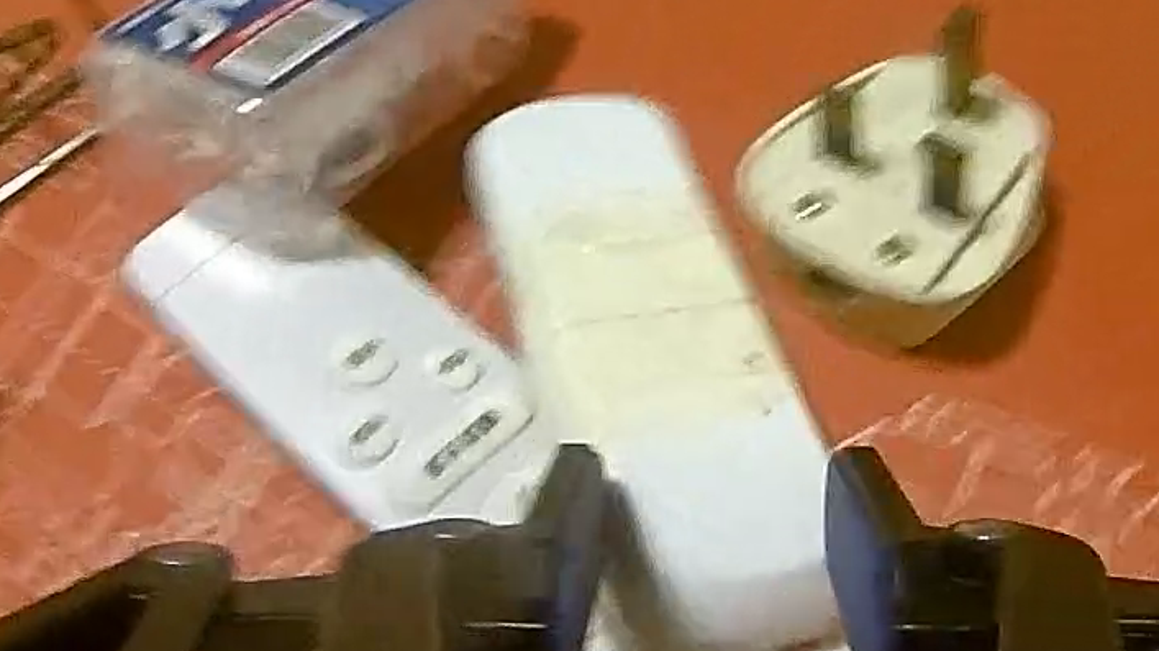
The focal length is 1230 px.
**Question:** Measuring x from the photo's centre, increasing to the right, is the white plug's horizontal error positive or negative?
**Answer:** Positive

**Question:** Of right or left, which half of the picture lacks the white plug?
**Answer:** Left

